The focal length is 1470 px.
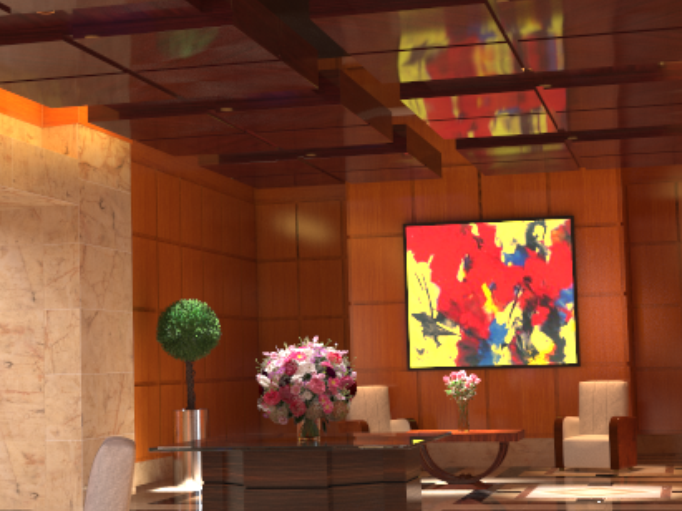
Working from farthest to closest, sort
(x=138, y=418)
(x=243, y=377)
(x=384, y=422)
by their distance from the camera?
(x=243, y=377)
(x=384, y=422)
(x=138, y=418)

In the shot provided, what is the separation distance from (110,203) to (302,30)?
8.84 feet

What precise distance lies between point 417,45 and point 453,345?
26.4 ft

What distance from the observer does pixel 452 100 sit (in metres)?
11.7

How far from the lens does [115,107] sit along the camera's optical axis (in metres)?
12.0

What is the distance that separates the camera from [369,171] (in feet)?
51.9

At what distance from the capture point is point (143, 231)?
1593cm

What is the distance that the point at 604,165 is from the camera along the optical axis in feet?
52.0

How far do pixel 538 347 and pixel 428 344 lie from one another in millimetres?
1272

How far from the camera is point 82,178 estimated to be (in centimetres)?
1351

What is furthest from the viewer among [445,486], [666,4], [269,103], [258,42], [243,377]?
[243,377]

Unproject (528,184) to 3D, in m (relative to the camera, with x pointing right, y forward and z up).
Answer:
(2.18, 17.22, 0.82)

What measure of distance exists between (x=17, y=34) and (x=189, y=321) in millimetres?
6431

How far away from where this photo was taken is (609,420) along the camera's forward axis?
15.8 m

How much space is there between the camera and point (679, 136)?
551 inches

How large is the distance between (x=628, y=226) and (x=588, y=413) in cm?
360

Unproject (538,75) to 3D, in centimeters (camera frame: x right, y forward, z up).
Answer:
(150, 1126, 137)

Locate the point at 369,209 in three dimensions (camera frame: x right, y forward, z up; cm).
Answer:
(33, 1763, 55)

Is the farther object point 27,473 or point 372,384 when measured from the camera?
point 372,384

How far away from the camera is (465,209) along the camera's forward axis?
17368mm

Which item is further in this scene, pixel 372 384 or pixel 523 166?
pixel 372 384

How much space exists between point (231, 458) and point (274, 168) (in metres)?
6.53

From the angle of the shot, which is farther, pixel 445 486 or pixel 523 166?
pixel 523 166
